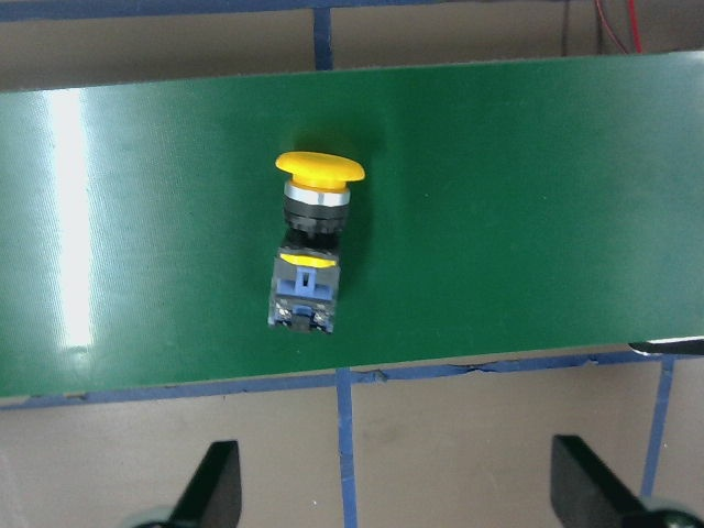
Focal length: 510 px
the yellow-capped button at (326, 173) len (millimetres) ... 39
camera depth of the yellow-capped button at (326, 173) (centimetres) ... 22.4
